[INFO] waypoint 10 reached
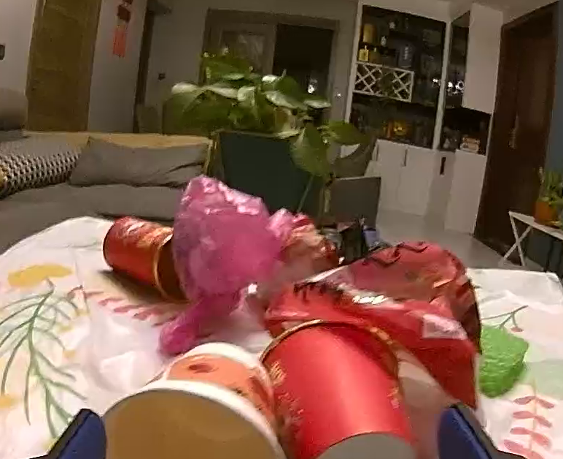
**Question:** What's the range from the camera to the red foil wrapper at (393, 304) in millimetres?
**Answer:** 222 millimeters

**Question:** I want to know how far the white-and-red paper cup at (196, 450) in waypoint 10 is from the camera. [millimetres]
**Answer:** 135 millimeters

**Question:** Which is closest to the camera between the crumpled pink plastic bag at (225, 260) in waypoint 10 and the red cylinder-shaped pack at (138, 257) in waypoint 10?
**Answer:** The crumpled pink plastic bag

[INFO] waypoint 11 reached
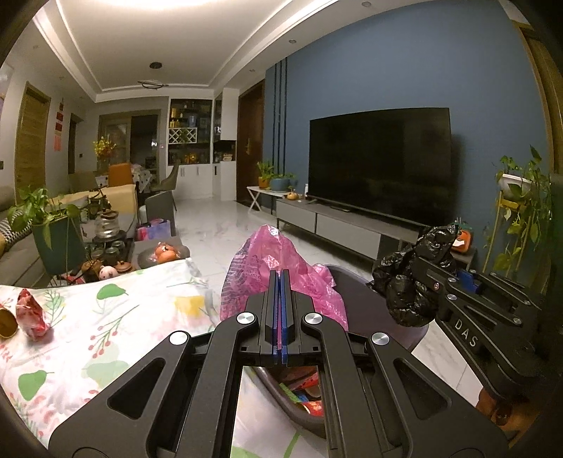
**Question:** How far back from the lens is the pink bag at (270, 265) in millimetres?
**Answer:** 119 millimeters

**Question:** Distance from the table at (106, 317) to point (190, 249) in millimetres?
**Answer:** 1787 millimeters

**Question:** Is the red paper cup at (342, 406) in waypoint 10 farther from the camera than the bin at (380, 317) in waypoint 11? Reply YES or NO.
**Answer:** NO

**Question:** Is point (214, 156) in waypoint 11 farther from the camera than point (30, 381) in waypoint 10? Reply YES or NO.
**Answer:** YES

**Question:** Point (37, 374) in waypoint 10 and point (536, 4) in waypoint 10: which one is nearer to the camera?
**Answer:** Point (37, 374) in waypoint 10

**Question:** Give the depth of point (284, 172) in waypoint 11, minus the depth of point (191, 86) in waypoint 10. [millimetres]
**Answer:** 2199 millimeters

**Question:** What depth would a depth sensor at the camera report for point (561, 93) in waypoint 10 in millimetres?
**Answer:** 2767 millimeters

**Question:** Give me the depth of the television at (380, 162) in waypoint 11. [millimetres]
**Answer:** 1455 millimeters

